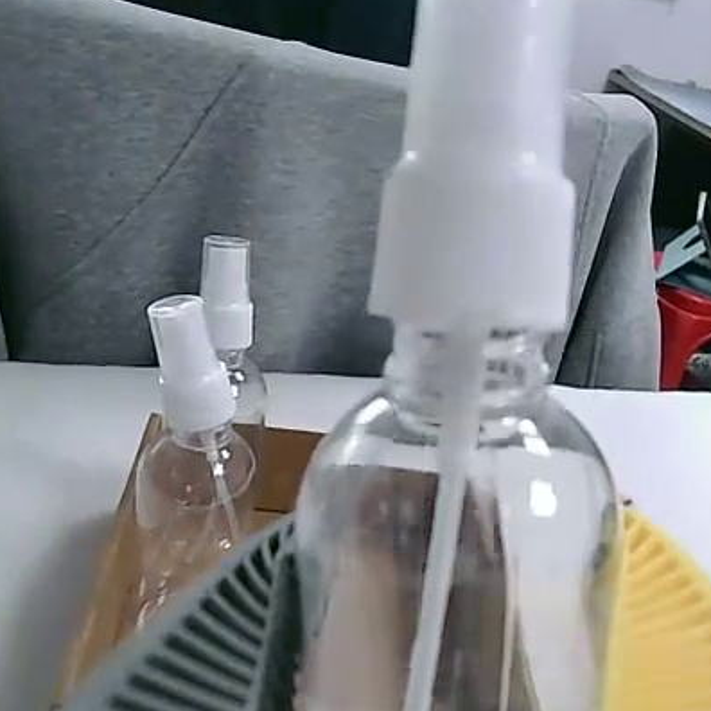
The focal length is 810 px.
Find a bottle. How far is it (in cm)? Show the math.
Position in the image: (196, 473)
Edge pixels: (140, 459), (255, 459)
Apparent span = 255 - 140 = 115 px
Real span ~ 4.2 cm
Distance = focal length * real span / apparent span = 810 * 4.2 / 115 = 29.6 cm
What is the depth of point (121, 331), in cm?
45.6
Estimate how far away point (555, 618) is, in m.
0.10
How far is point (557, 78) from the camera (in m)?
0.09
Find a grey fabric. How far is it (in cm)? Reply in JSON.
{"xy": [52, 137], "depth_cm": 40.0}
